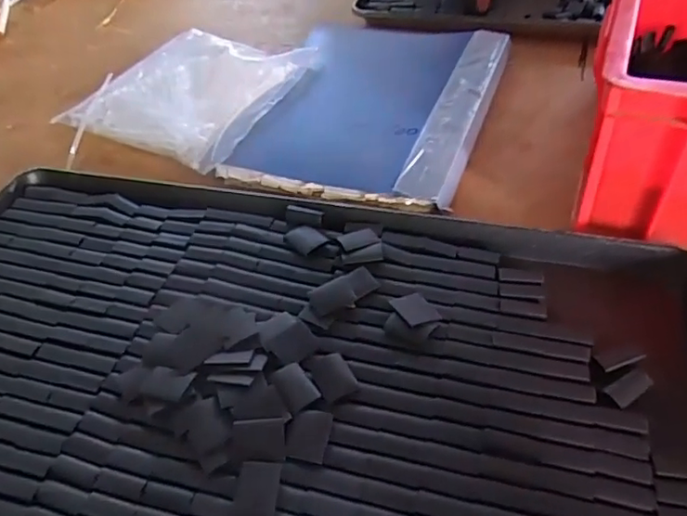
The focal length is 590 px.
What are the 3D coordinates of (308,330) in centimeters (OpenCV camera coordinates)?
(-2.5, 5.1, 41.4)

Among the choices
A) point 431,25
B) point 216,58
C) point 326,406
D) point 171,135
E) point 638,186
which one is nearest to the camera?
point 326,406

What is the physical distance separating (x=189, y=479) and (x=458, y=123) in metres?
0.396

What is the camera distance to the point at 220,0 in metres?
0.884

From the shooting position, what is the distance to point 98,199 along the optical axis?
1.779ft

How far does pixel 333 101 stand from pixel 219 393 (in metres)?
0.351

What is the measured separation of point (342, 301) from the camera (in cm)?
43.0

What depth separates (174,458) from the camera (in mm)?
358

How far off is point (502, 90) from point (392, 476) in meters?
0.459

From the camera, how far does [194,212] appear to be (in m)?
0.521

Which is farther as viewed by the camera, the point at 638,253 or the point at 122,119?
the point at 122,119

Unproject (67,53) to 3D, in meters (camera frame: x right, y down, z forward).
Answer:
(-0.370, -0.274, 0.788)

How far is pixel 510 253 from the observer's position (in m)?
0.458

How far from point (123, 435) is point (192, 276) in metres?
0.137

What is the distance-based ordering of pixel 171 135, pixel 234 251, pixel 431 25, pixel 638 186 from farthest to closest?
1. pixel 431 25
2. pixel 171 135
3. pixel 234 251
4. pixel 638 186

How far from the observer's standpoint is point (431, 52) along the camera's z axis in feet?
2.218

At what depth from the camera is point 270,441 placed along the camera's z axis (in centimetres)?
35.7

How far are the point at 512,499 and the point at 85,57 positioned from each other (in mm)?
750

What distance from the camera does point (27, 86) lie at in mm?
741

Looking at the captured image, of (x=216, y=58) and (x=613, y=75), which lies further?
(x=216, y=58)

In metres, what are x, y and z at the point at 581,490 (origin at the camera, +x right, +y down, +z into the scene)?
(0.133, 0.130, 0.329)

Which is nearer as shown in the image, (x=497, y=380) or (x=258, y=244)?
(x=497, y=380)

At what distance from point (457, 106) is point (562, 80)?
5.43 inches
